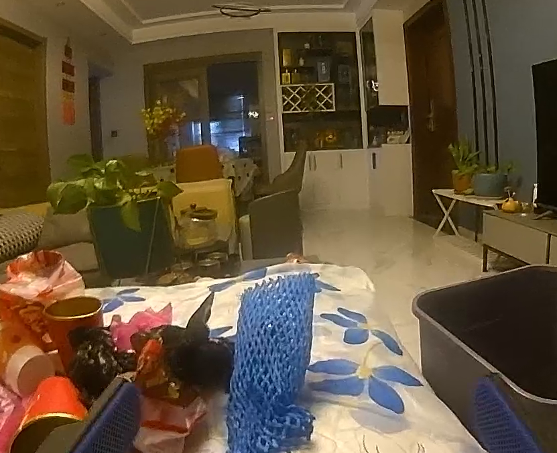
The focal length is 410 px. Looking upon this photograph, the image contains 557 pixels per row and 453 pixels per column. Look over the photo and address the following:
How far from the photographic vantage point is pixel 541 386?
1.336 feet

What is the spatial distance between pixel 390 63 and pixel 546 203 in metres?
2.952

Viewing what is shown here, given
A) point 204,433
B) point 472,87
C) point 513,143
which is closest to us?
point 204,433

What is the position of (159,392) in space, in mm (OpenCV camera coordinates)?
(-94, 126, 294)

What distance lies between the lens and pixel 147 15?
4297 millimetres

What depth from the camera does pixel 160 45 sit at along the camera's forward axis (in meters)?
4.894

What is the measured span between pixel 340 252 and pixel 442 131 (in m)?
1.674

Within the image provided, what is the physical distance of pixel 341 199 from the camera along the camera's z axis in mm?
5116

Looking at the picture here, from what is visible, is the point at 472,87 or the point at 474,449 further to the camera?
the point at 472,87

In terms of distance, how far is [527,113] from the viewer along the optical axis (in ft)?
7.338

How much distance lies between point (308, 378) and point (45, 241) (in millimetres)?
2189

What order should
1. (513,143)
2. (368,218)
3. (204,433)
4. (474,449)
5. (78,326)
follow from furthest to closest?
(368,218)
(513,143)
(78,326)
(204,433)
(474,449)

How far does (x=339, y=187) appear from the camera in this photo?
5105 millimetres

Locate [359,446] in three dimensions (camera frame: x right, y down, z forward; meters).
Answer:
(0.054, 0.149, 0.251)

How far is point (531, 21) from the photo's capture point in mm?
1983

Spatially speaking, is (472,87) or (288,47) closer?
(472,87)

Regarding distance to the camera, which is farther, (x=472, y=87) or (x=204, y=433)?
(x=472, y=87)

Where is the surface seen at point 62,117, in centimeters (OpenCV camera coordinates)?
(-214.2, -112.4, 363.5)

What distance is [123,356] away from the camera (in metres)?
0.349

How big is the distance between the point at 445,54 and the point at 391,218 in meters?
1.847

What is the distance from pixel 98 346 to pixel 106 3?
439.8 cm

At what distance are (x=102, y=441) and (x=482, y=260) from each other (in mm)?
2596

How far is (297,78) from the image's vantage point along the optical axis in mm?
4976
